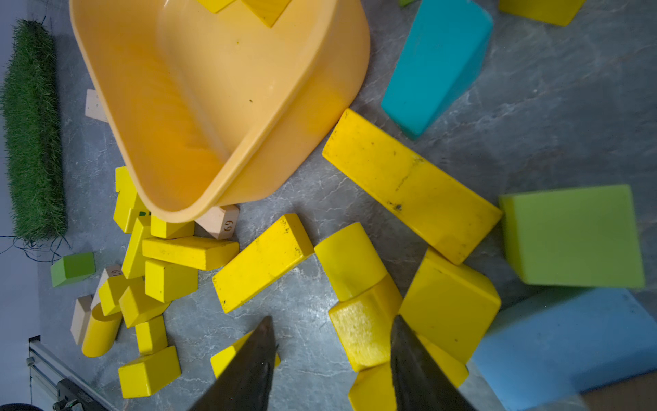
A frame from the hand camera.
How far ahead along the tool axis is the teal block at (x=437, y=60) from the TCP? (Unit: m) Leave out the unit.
0.049
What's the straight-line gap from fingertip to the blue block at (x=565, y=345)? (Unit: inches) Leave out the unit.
3.5
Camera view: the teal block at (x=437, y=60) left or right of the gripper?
right
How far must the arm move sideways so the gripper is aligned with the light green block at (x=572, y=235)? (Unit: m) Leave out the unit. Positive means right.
+0.080
